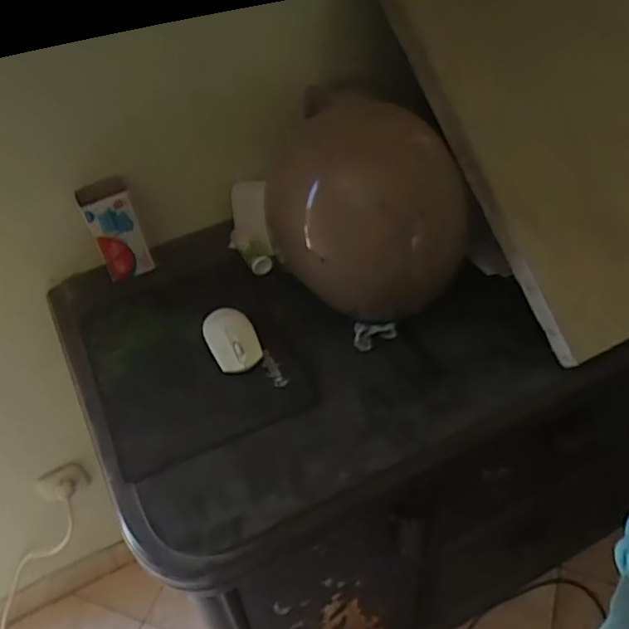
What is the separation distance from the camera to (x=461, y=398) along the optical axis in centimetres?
73.2

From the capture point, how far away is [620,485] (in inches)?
46.47

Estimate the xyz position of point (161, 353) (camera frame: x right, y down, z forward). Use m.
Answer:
(-0.193, 0.050, 0.811)

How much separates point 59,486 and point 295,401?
674mm

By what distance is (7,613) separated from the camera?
137.8 centimetres

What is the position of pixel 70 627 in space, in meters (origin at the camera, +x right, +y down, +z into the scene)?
(-0.568, 0.730, 1.501)

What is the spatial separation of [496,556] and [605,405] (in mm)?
527

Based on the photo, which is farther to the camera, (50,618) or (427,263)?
(50,618)

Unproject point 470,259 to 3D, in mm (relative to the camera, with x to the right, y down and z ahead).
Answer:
(201, -71, 831)

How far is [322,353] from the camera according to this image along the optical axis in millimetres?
790

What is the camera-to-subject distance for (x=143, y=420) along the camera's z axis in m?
0.737

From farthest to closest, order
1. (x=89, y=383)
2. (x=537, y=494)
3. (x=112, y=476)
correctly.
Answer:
1. (x=537, y=494)
2. (x=89, y=383)
3. (x=112, y=476)

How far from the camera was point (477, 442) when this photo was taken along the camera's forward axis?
28.16 inches

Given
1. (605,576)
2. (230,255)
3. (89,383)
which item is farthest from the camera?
(605,576)

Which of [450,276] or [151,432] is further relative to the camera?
[450,276]

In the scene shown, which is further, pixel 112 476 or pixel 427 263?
pixel 427 263

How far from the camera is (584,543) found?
1.401 m

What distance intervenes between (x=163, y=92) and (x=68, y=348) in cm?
47.7

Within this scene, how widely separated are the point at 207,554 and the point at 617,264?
73.8 cm

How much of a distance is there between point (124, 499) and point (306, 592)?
339mm

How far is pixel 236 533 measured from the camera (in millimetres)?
640

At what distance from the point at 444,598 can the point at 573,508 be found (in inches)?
11.78

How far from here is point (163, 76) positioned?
1.013 meters
